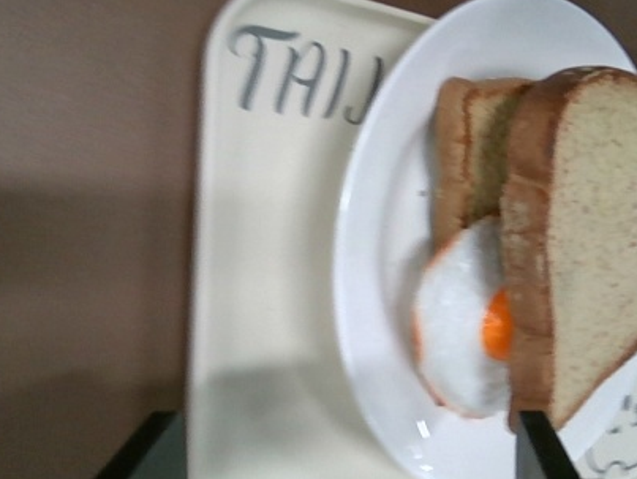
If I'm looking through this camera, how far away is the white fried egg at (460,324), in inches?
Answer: 9.8 inches.
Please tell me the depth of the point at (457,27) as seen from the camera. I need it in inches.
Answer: 9.1 inches.
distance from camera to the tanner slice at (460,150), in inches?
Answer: 9.3 inches.
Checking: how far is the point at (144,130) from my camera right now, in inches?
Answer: 8.2 inches.
